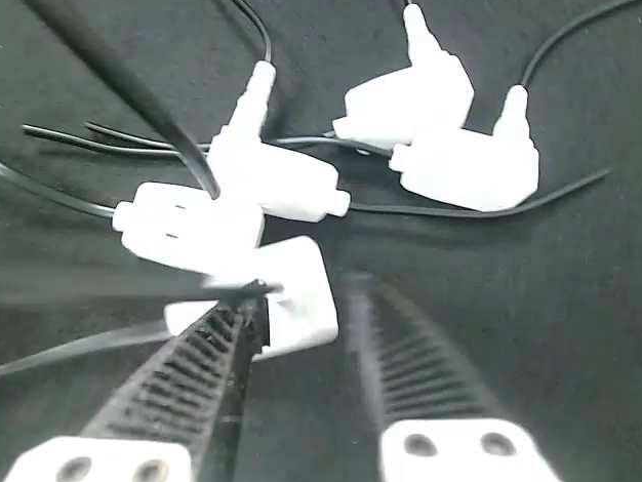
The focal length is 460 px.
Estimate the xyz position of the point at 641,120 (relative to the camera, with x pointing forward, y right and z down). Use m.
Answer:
(0.227, 0.155, -0.058)

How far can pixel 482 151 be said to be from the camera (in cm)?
18.5

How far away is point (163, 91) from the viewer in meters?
0.210

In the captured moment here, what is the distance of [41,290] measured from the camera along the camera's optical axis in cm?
18.4

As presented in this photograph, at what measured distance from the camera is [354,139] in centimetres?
19.9

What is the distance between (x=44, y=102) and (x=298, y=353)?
0.513 feet

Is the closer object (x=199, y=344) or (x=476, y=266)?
(x=199, y=344)

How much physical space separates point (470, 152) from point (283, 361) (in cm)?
11.1

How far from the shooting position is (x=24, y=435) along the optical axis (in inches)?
6.69

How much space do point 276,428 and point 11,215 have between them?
13.7cm

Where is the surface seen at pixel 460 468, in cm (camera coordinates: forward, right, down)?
(7.4, 2.2, 3.5)

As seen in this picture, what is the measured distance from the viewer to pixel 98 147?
0.198m

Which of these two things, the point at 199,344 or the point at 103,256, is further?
the point at 103,256

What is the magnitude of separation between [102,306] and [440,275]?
13.9 centimetres

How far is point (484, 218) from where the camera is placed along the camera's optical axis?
0.679 feet

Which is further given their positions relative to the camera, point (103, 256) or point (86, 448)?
point (103, 256)

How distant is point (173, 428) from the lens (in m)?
0.083
